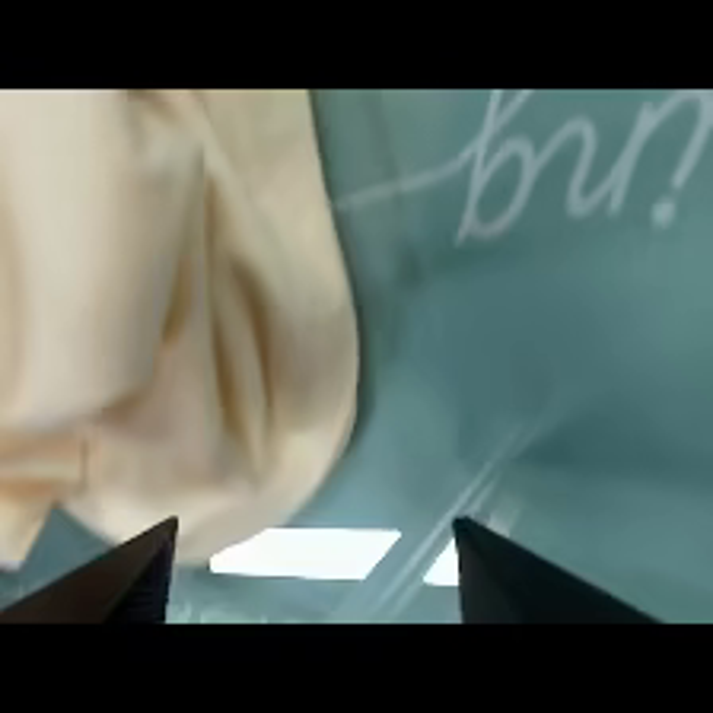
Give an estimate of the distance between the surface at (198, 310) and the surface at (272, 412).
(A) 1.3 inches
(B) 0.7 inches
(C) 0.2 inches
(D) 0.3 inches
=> (A) 1.3 inches
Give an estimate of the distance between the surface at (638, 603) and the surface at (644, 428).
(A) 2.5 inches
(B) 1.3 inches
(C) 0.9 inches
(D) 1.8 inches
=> (D) 1.8 inches
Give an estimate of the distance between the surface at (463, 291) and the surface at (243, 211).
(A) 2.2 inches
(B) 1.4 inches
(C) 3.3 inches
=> (A) 2.2 inches
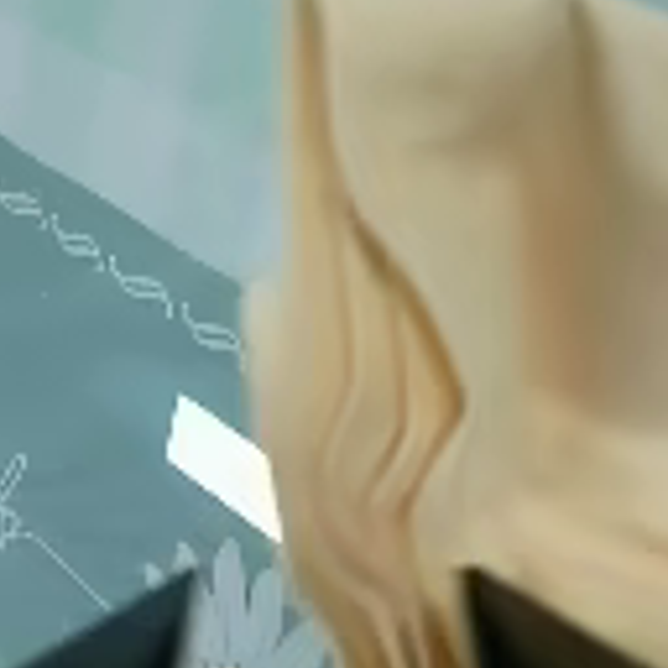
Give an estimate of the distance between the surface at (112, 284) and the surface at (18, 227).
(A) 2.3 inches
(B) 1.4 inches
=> (A) 2.3 inches
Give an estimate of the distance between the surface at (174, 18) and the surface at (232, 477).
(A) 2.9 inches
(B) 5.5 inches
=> (B) 5.5 inches
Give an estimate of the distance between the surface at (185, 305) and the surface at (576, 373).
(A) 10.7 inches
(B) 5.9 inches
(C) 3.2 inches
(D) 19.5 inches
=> (B) 5.9 inches
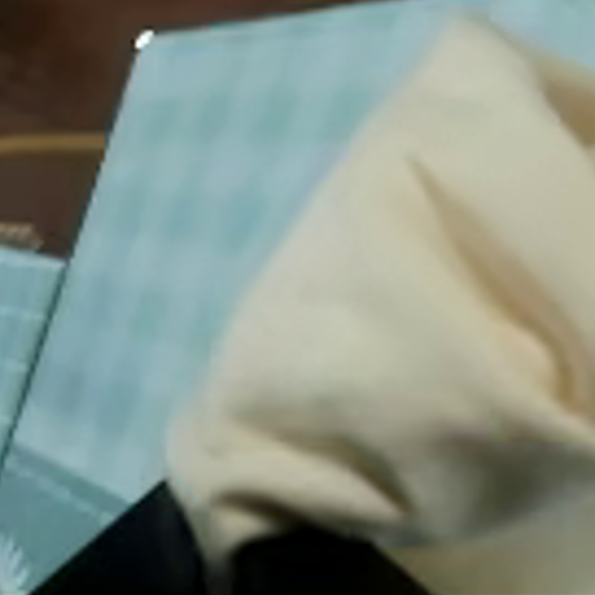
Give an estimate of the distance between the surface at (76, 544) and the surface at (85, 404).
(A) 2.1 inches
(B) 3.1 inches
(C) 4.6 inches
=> (C) 4.6 inches
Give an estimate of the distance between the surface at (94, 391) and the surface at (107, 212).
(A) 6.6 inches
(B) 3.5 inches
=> (A) 6.6 inches
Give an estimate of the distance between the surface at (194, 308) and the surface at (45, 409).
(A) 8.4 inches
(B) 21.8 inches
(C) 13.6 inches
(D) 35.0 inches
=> (A) 8.4 inches
